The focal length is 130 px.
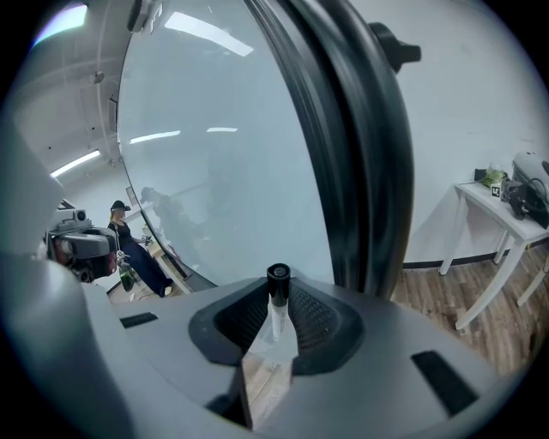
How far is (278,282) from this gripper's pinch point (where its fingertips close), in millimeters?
13

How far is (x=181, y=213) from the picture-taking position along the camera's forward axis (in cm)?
19.3

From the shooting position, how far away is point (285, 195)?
0.080 m

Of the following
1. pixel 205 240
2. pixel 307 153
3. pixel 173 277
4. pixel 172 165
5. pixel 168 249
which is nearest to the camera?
pixel 307 153

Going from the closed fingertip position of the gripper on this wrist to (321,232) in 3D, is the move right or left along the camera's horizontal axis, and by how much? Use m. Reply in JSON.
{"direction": "right", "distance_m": 0.035}

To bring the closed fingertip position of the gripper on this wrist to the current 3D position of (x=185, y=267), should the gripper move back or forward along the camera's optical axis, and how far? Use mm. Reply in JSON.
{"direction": "forward", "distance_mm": 339}

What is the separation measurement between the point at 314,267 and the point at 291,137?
0.304 ft

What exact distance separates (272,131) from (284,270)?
10.0 centimetres

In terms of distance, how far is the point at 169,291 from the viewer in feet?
5.054

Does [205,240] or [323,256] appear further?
[205,240]

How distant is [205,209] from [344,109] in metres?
0.154

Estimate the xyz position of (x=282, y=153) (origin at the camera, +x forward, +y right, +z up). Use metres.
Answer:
(0.068, 0.003, 0.035)

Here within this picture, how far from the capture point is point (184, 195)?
0.154m

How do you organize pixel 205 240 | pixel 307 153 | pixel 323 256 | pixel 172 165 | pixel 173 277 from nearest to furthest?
pixel 307 153 < pixel 323 256 < pixel 172 165 < pixel 205 240 < pixel 173 277

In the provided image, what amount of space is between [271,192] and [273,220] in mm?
22

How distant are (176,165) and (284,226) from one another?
156mm

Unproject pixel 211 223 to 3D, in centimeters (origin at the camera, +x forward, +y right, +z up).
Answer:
(14.8, -8.0, -0.8)

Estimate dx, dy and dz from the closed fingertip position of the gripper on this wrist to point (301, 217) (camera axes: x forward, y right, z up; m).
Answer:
(-0.025, 0.023, 0.053)

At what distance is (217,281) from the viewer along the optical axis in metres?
0.280

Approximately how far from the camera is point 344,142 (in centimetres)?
4.7

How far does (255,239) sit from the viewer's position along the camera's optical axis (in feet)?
0.385

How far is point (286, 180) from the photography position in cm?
7.5

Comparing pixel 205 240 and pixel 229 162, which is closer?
pixel 229 162

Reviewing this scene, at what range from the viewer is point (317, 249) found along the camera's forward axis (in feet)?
0.285

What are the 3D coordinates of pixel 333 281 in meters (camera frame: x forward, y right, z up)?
(0.092, 0.045, -0.052)

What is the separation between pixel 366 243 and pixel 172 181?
23.4 cm
